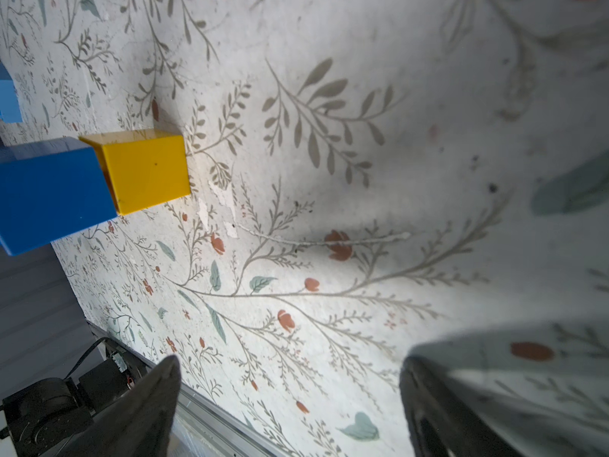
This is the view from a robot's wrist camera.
[request] Looking at this photo, what's the depth of the point at (x=146, y=183)?
(A) 0.13 meters (B) 0.06 meters
[reply] (A) 0.13 meters
[request] Which is farther away in this picture, the point at (x=300, y=350) or the point at (x=588, y=372)?
(A) the point at (x=588, y=372) (B) the point at (x=300, y=350)
[reply] (B) the point at (x=300, y=350)
[request] Which has the larger depth value, the point at (x=452, y=99) or the point at (x=259, y=383)?
(A) the point at (x=452, y=99) (B) the point at (x=259, y=383)
[reply] (B) the point at (x=259, y=383)
[request] I'd like to know the distance between the point at (x=146, y=183) and the point at (x=259, y=383).
(A) 0.07 meters (B) 0.28 meters (C) 0.14 meters
[reply] (C) 0.14 meters
